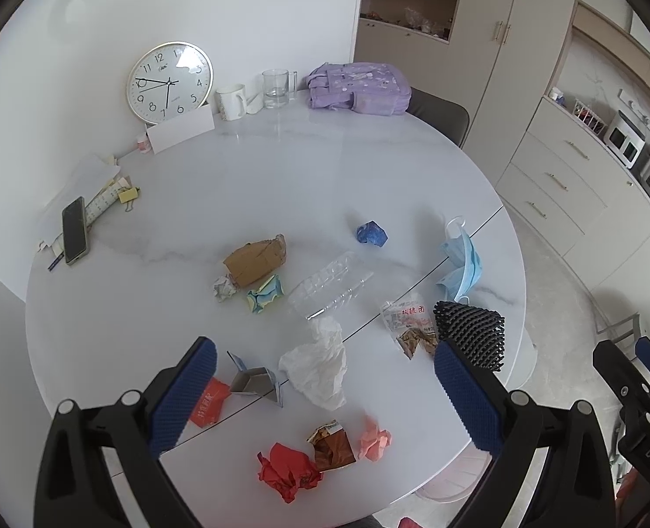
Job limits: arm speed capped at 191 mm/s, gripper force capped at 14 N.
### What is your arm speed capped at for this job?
Your arm speed is capped at 191 mm/s.

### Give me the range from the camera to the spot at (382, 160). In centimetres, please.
60.9 cm.

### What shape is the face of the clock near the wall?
The clock face is round.

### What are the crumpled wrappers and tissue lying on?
They are lying on a white tabletop with faint marble-like veining.

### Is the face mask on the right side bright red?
No, it's light blue.

